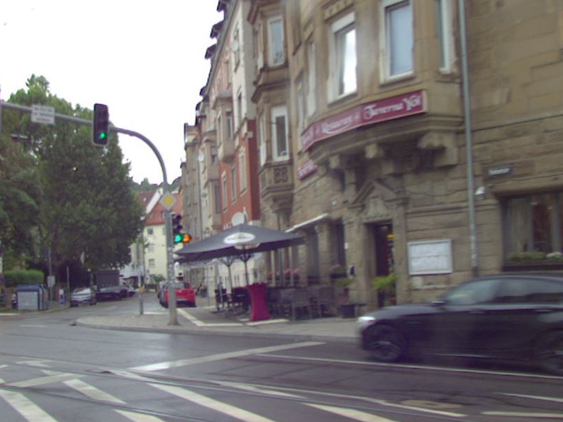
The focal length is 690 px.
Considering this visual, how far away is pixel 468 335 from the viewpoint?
10.8 metres

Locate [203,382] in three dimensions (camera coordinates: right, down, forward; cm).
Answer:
(-108, 230, 936)

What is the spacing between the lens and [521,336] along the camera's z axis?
33.5ft

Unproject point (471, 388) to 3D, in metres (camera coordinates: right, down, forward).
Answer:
(2.36, 2.18, 8.99)

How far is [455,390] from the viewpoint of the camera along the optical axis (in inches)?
346

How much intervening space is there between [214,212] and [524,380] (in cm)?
4280

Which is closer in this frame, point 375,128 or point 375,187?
point 375,128

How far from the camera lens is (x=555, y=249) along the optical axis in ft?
51.4

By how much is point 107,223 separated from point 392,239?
2185 inches

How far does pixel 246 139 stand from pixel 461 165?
2169cm

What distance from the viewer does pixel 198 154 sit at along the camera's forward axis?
200 feet

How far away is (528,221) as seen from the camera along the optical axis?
16056 millimetres

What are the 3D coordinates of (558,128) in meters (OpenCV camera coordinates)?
(5.59, -1.61, 15.43)

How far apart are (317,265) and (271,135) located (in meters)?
5.36

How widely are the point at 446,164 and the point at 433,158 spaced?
54cm

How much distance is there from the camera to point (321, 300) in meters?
19.2

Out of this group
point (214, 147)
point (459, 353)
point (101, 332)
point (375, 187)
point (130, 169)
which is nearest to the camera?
point (459, 353)

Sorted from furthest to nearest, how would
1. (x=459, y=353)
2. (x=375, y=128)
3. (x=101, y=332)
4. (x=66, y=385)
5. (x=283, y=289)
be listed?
(x=283, y=289)
(x=101, y=332)
(x=375, y=128)
(x=459, y=353)
(x=66, y=385)

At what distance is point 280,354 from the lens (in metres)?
13.2

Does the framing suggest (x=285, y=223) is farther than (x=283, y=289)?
Yes

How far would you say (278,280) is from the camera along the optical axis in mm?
29163

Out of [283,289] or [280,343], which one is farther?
[283,289]

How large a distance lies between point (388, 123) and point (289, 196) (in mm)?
10073
